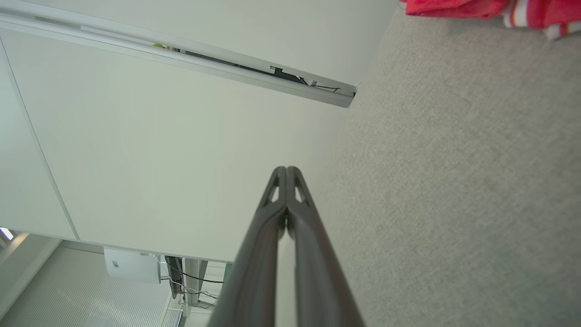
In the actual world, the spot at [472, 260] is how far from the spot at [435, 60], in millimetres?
Straight line: 159 millimetres.
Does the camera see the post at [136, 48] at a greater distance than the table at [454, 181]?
Yes
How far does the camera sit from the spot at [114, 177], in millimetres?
The camera is 850 millimetres from the spot at [114, 177].
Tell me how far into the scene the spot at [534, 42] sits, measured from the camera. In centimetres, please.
Depth: 11.5 centimetres.
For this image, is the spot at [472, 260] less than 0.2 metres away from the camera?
Yes
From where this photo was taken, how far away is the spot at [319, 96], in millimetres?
I'd say 675 millimetres.
